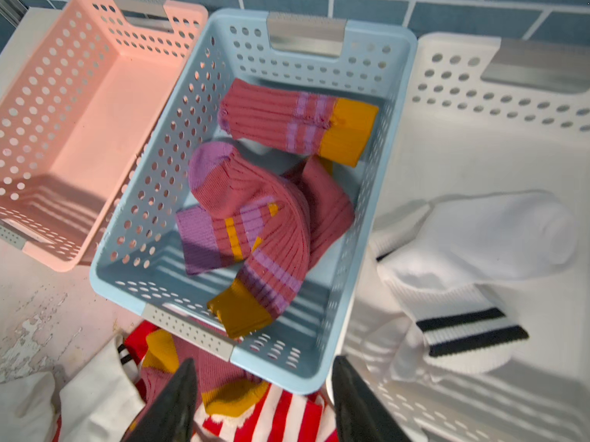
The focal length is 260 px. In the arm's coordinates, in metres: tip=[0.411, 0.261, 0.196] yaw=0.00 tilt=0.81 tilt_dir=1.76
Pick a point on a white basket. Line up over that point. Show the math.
White basket: pixel (484, 148)
Where the gripper would land: (290, 335)
Gap right in the picture ≈ 0.209 m
Gap up in the picture ≈ 0.176 m
Picture right, in the arm's axes = (cos(yaw), sin(yaw)) = (cos(0.00), sin(0.00)) = (1.000, 0.000)
Picture up, in the arm's axes = (-sin(yaw), cos(yaw)) = (0.000, 1.000)
Move = gap right · picture right + gap up · picture up = 0.209 · (1.000, 0.000) + 0.176 · (0.000, 1.000) = (0.209, 0.176) m
Goal = tip + move = (0.411, 0.261) + (0.209, 0.176) = (0.620, 0.437) m
Distance to move = √(0.209² + 0.176²) = 0.273 m
Lined up before the move (within 0.02 m)? 0.273 ≥ 0.02, so no
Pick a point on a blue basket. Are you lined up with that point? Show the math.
Blue basket: pixel (164, 161)
Where the gripper would land: (290, 335)
Gap right in the picture ≈ -0.122 m
Gap up in the picture ≈ 0.156 m
Picture right, in the arm's axes = (cos(yaw), sin(yaw)) = (cos(0.00), sin(0.00)) = (1.000, 0.000)
Picture up, in the arm's axes = (-sin(yaw), cos(yaw)) = (0.000, 1.000)
Move = gap right · picture right + gap up · picture up = -0.122 · (1.000, 0.000) + 0.156 · (0.000, 1.000) = (-0.122, 0.156) m
Goal = tip + move = (0.411, 0.261) + (-0.122, 0.156) = (0.289, 0.417) m
Distance to move = √((-0.122)² + 0.156²) = 0.198 m
Lined up (within 0.02 m)? 0.198 ≥ 0.02, so no
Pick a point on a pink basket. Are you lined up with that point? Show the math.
Pink basket: pixel (64, 141)
Where the gripper would land: (290, 335)
Gap right in the picture ≈ -0.317 m
Gap up in the picture ≈ 0.235 m
Picture right, in the arm's axes = (cos(yaw), sin(yaw)) = (cos(0.00), sin(0.00)) = (1.000, 0.000)
Picture up, in the arm's axes = (-sin(yaw), cos(yaw)) = (0.000, 1.000)
Move = gap right · picture right + gap up · picture up = -0.317 · (1.000, 0.000) + 0.235 · (0.000, 1.000) = (-0.317, 0.235) m
Goal = tip + move = (0.411, 0.261) + (-0.317, 0.235) = (0.094, 0.496) m
Distance to move = √((-0.317)² + 0.235²) = 0.395 m
Lined up (within 0.02 m)? 0.395 ≥ 0.02, so no
